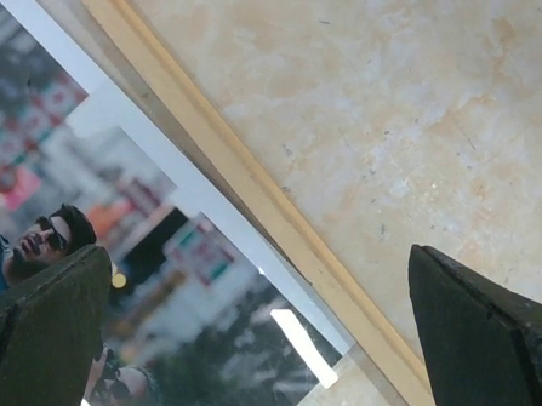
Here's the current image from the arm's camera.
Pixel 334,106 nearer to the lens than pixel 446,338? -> no
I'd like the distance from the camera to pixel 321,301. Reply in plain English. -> The depth is 338 millimeters.
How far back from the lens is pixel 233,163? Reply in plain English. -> Depth: 339 millimeters.
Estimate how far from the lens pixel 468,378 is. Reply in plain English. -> Maybe 106 millimeters.
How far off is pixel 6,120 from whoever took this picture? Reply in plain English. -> 322 millimeters or so.
